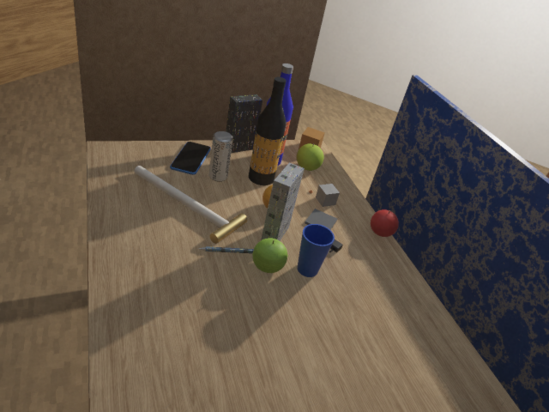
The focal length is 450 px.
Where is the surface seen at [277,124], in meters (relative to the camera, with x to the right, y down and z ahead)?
(0.008, -0.210, 1.167)

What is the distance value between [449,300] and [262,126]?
0.80 meters

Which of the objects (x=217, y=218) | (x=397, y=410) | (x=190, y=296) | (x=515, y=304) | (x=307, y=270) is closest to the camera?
(x=397, y=410)

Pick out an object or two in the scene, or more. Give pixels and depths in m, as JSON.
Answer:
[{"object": "cube", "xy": [327, 195], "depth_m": 1.227}, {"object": "pen", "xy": [227, 250], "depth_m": 1.037}, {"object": "box", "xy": [243, 121], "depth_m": 1.332}, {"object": "tile", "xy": [321, 219], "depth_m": 1.192}]

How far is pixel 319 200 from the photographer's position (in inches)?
49.58

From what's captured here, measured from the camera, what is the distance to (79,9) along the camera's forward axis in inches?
50.60

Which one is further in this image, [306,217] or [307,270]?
[306,217]

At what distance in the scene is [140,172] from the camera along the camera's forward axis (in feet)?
3.91

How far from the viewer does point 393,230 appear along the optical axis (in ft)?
3.79

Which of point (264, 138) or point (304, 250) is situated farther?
point (264, 138)

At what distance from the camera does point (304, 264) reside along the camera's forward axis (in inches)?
39.53

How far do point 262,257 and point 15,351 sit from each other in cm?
129.8

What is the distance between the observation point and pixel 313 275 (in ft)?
3.36

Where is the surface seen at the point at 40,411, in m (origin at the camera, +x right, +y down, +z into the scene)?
(-0.812, 0.714, 1.567)

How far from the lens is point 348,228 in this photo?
119.3 centimetres

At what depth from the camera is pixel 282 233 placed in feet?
3.61

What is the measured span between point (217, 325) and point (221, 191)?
438mm

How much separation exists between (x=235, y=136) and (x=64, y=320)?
1.13 metres
